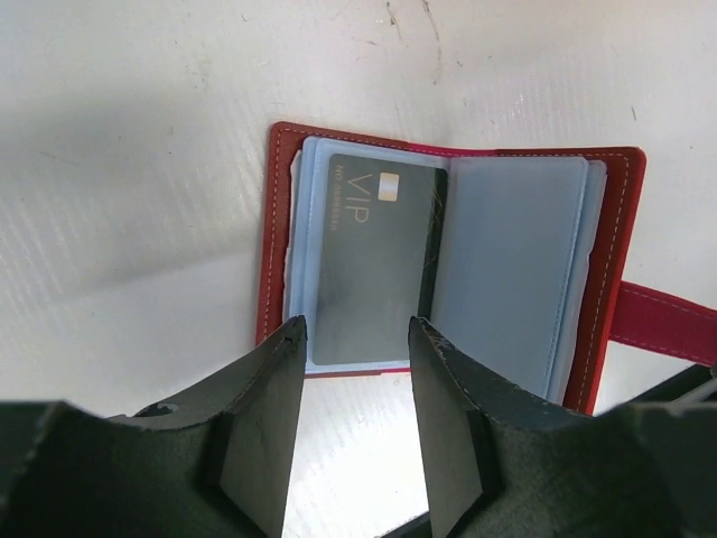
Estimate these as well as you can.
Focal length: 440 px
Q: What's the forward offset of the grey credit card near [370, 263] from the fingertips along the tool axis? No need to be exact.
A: 4 cm
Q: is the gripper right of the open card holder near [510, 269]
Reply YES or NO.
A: NO
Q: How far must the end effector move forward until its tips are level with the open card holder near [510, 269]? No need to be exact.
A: 2 cm
